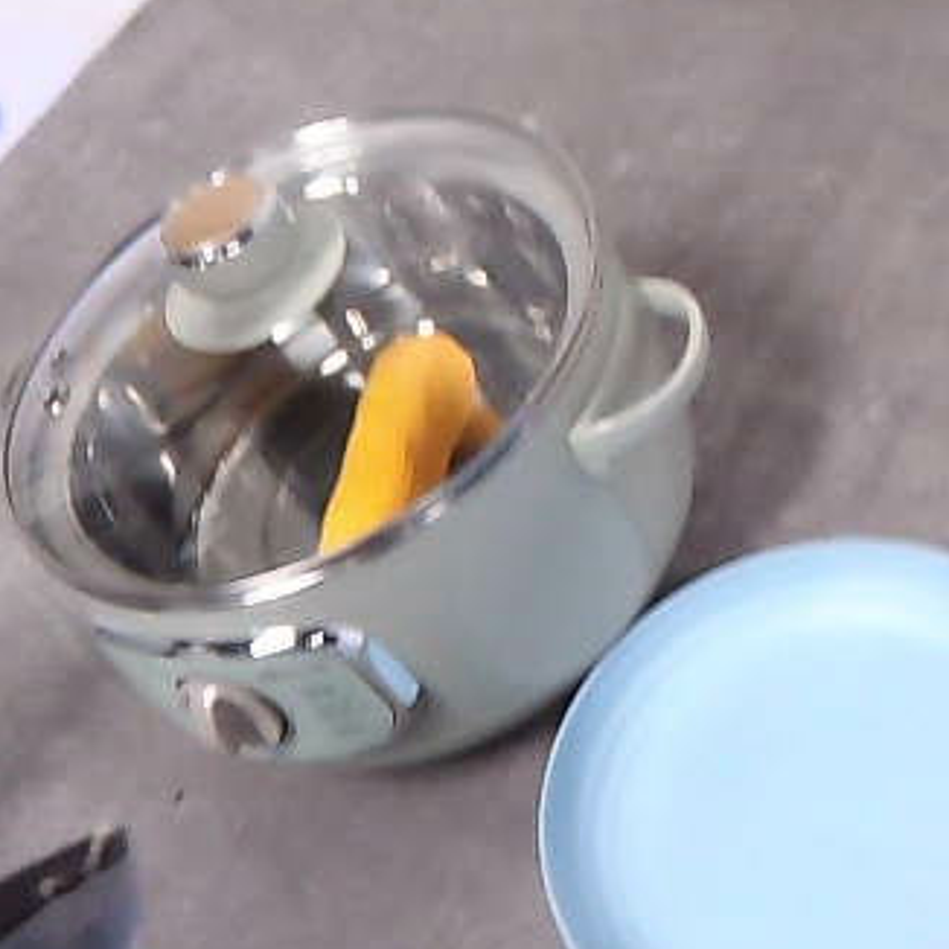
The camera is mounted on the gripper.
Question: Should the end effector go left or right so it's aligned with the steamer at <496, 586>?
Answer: Left

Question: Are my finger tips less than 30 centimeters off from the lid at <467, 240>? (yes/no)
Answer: No

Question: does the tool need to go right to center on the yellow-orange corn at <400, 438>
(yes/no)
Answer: No

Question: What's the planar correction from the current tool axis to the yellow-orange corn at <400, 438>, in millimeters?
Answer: Left 78 millimeters, down 49 millimeters

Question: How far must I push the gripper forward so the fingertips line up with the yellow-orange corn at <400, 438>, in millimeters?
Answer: 384 millimeters

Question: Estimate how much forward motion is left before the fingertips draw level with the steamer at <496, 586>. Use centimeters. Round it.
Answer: 30 centimeters

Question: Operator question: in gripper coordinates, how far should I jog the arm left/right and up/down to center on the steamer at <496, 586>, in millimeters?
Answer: Left 35 millimeters, down 79 millimeters

